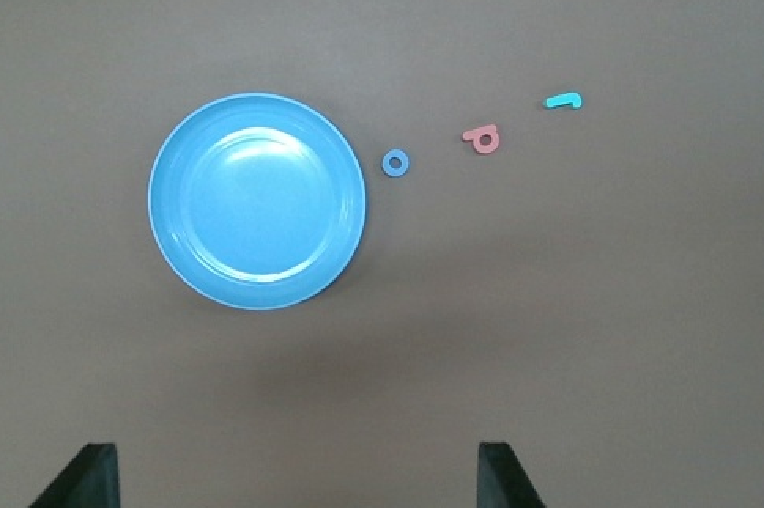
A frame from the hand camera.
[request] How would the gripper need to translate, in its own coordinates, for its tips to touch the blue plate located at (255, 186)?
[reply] 6.8 cm to the left; 6.3 cm up; 41.3 cm forward
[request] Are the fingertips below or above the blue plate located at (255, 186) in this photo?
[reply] below
